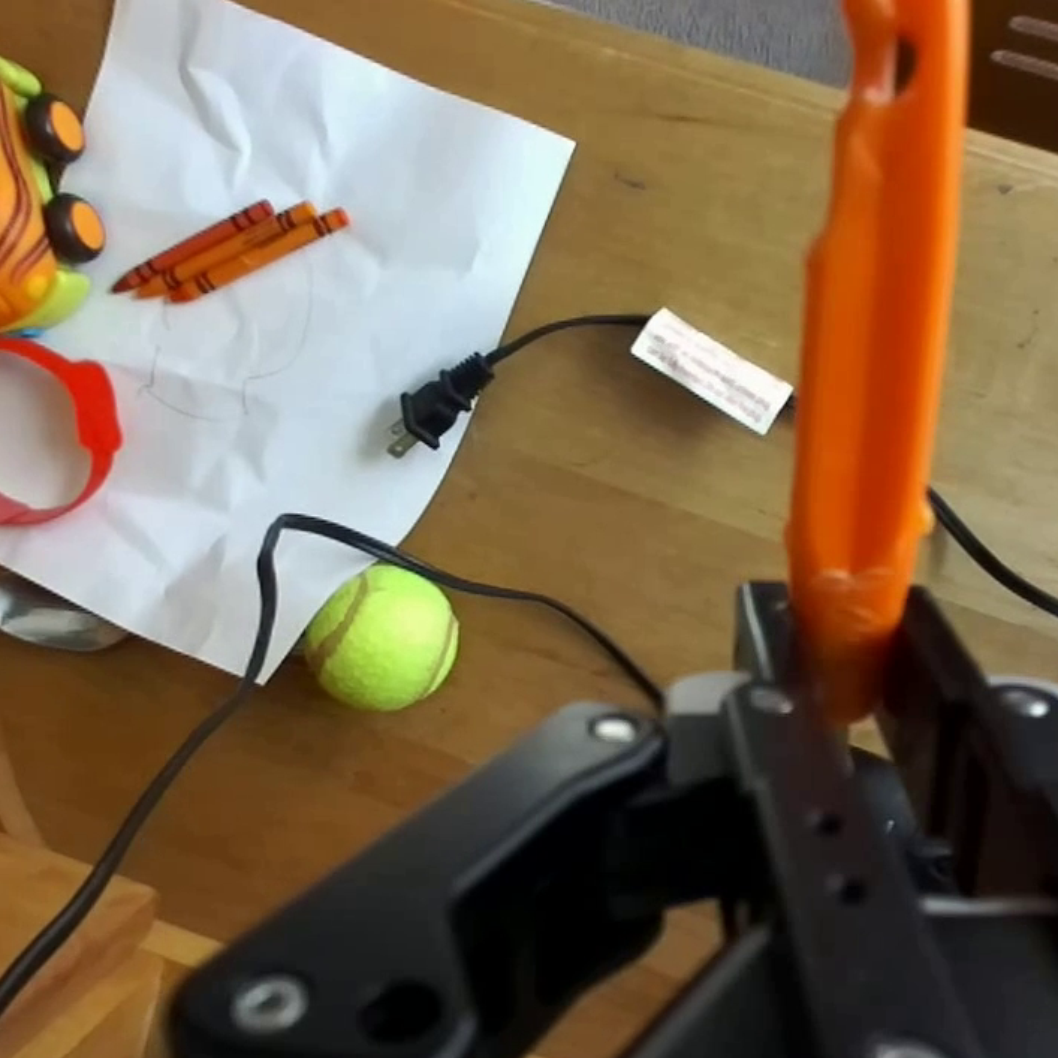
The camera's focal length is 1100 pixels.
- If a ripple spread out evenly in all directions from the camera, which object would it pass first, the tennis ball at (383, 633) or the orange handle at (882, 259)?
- the orange handle
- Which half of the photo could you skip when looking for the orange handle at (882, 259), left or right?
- left
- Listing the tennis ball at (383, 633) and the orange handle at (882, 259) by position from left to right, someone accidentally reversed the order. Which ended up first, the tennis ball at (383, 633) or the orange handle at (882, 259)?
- the orange handle
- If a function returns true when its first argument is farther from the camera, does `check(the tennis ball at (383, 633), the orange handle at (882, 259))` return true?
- yes
